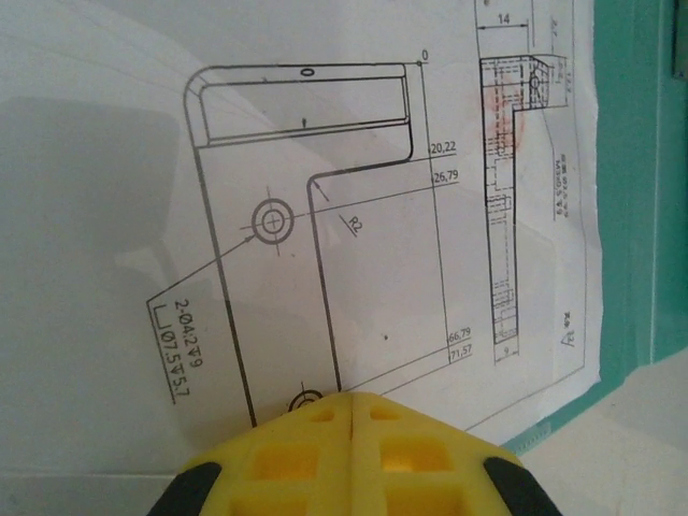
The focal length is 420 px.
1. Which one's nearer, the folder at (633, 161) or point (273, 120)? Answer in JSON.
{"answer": "point (273, 120)"}
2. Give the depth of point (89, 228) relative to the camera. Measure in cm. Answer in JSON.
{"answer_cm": 6.5}
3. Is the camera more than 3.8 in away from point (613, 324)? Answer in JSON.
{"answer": true}
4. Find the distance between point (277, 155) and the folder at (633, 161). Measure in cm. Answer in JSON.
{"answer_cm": 12.8}
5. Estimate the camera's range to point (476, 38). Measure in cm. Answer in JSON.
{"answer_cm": 9.8}
